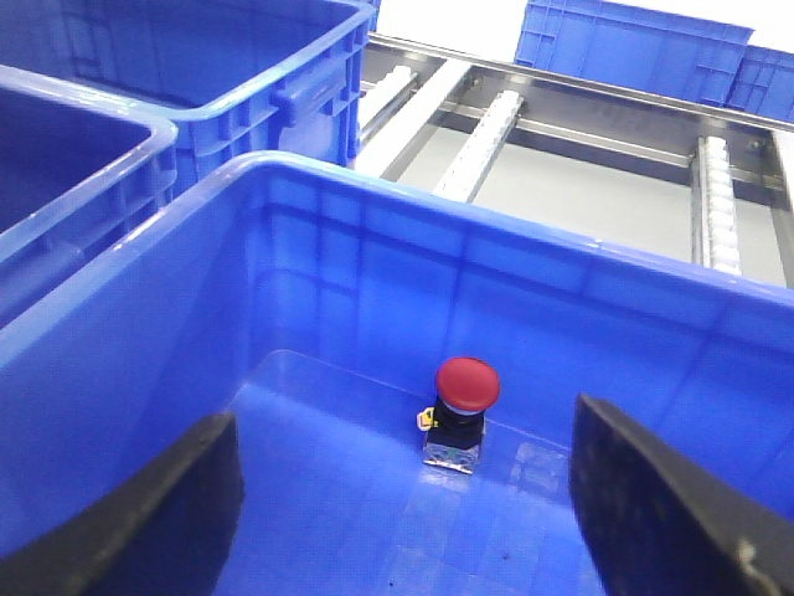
(1) Determine the axial distance between the fingertips and the red button.
1: 967 millimeters
2: 2090 millimeters
3: 207 millimeters
4: 447 millimeters
Solution: 3
(2) From the jaws, how far left or right is the red button?
1: 40 millimeters left
2: 40 millimeters right
Solution: 2
